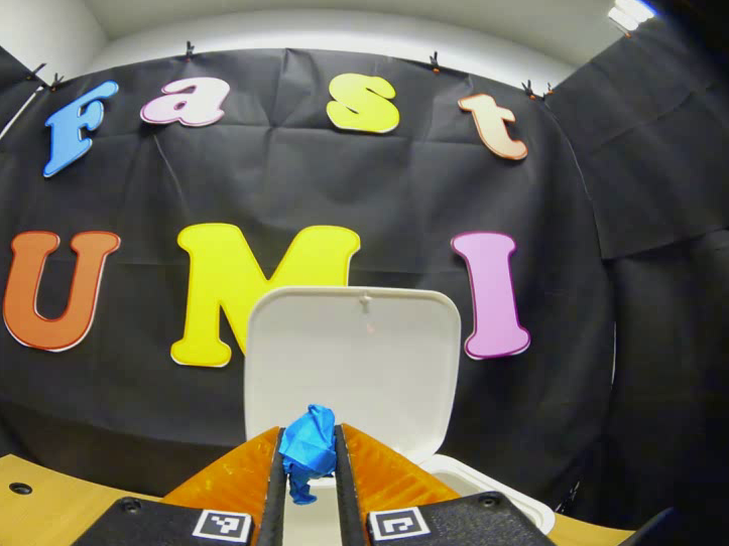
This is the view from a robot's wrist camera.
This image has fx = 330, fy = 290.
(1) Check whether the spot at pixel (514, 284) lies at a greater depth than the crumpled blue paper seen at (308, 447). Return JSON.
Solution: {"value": true}
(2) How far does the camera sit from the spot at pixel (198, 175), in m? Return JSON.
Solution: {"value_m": 0.542}
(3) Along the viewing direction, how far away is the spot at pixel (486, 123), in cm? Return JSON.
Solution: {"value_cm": 71.8}
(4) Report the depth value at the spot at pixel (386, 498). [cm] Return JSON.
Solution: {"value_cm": 7.4}
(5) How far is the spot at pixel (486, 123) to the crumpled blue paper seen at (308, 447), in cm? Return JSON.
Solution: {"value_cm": 87.3}
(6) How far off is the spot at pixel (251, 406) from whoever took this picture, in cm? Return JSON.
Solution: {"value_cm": 20.5}
